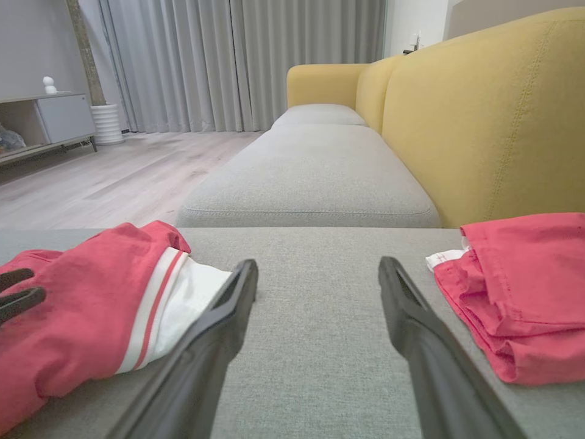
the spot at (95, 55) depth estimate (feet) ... 10.8
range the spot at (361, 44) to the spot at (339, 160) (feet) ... 10.1
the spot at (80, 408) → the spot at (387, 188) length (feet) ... 1.9
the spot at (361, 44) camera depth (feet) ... 10.8
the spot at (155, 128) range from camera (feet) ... 12.5
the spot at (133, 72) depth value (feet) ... 11.8
